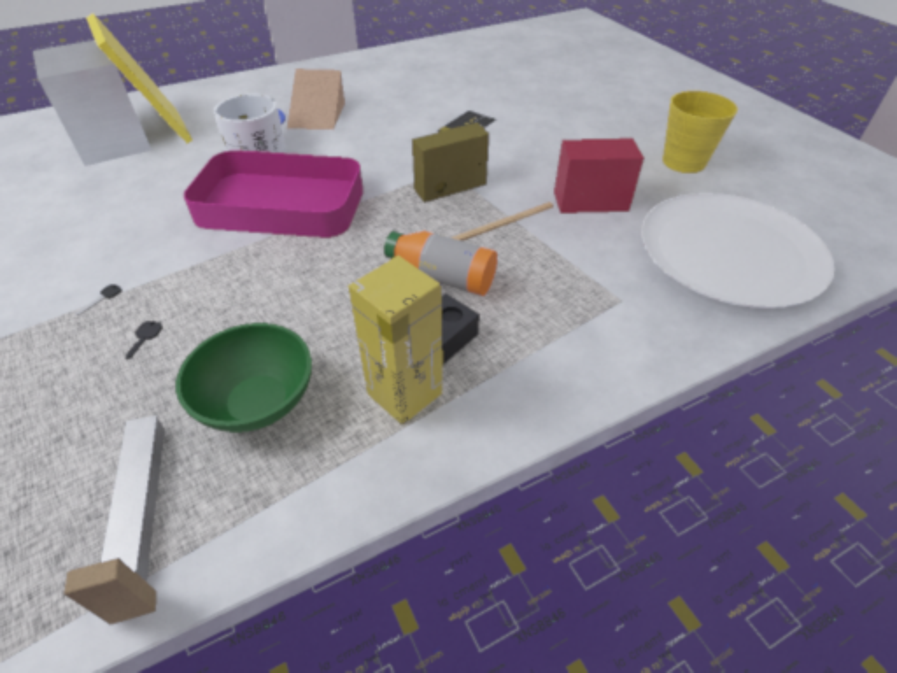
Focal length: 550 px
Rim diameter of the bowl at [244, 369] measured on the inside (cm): 10.2
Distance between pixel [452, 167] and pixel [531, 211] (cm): 11.1
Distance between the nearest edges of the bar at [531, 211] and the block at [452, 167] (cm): 7.7
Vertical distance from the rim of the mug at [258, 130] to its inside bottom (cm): 6.1
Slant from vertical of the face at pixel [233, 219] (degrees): 0
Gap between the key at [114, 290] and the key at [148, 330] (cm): 6.1
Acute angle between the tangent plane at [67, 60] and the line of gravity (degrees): 90
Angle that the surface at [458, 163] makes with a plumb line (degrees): 0
